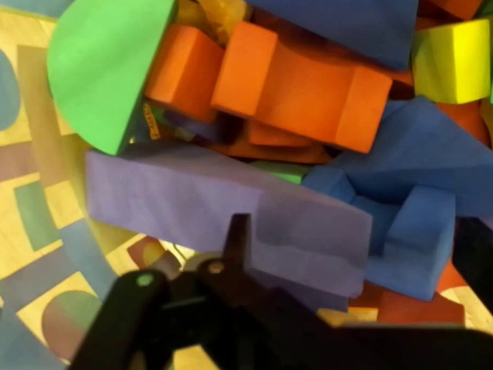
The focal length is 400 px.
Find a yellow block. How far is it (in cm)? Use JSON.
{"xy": [451, 61], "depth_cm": 18.6}
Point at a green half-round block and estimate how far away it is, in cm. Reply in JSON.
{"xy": [104, 64], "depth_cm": 16.8}
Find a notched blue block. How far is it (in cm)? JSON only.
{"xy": [416, 226], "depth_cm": 17.1}
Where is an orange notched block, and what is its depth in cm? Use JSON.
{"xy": [303, 94], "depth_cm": 18.0}
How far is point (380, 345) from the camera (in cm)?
8.8
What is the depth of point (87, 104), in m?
0.171
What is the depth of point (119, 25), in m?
0.167
